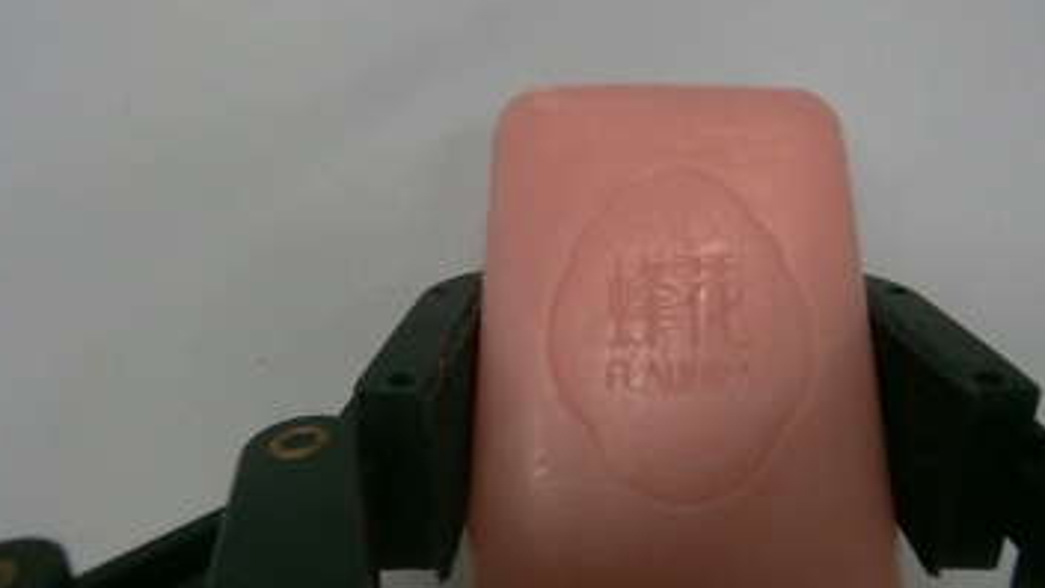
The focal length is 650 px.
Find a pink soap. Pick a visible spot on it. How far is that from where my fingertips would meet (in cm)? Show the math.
Where the fingertips would meet: at (649, 325), depth: about 11.4 cm
Pink soap: at (684, 515), depth: about 6.6 cm
Ahead = object depth - fingertip depth = 6.6 - 11.4 = -4.8 cm
Right of the fingertips: about 0.0 cm
Down from the fingertips: about 1.7 cm
Total distance = sqrt(ahead^2 + right^2 + down^2) = sqrt((-4.8)^2 + 0.0^2 + 1.7^2) = 5.1 cm
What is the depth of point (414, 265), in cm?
11.5
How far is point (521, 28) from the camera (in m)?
0.132
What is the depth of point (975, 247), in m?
0.116
